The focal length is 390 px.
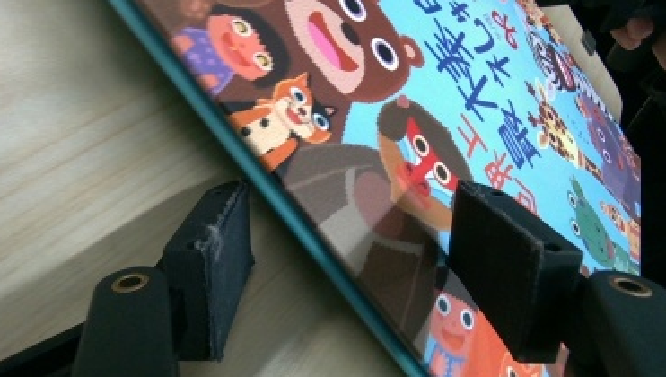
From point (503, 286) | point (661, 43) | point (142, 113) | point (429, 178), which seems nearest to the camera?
point (503, 286)

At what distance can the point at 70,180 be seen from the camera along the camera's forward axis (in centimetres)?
8.7

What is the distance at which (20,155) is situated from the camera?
0.269 feet

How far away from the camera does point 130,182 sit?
3.74 inches

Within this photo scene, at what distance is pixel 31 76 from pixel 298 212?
7.1 cm

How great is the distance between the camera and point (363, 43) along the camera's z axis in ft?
0.42

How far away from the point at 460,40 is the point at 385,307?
14.4cm

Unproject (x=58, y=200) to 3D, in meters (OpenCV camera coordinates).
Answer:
(-0.061, 0.003, 0.084)

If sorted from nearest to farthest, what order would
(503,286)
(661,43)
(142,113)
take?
(503,286) < (142,113) < (661,43)

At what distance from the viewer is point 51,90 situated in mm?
90

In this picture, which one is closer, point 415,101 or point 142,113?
point 142,113

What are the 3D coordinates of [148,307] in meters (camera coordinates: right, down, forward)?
(-0.027, 0.017, 0.056)

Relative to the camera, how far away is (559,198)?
0.20 m

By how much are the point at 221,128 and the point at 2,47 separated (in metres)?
0.06

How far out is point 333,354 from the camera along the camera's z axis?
0.382 feet

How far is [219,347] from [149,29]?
0.210 ft

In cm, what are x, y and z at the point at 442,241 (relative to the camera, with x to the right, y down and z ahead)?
(3.3, 1.6, 11.9)

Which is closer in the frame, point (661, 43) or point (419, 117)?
point (419, 117)

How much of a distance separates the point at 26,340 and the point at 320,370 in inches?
2.83

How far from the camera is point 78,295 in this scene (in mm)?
81

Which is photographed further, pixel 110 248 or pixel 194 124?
pixel 194 124

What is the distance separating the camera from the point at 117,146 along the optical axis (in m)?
0.10

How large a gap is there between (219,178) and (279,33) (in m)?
0.04
